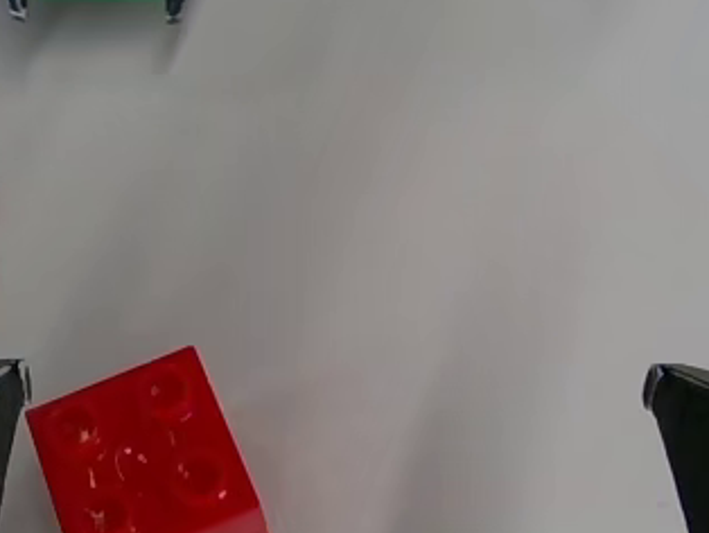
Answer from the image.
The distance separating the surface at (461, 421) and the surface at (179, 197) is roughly 3 in.
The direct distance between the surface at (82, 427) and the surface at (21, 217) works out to 3 in.
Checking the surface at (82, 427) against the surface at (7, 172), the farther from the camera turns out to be the surface at (7, 172).
